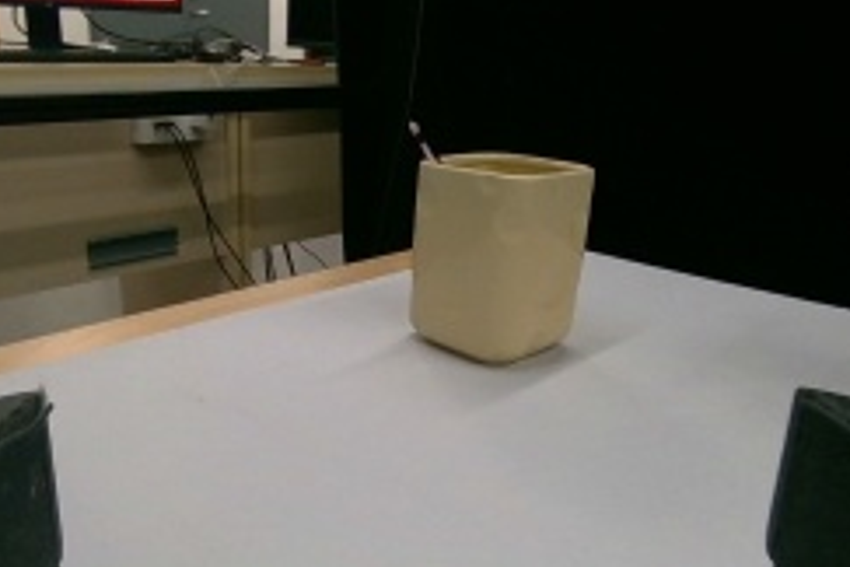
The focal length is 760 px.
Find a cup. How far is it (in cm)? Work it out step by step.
Pixel: (498, 253)
Opposite edges: (413, 238), (583, 261)
Size in pixels = √((583 − 413)² + (261 − 238)²) = 172 px
Physical size ≈ 10.0 cm
Distance from the camera = focal length × physical size ÷ size in pixels = 760 × 10.0 ÷ 172 = 44.2 cm
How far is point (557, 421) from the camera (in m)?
0.382
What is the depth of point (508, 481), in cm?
33.0
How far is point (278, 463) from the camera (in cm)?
33.9
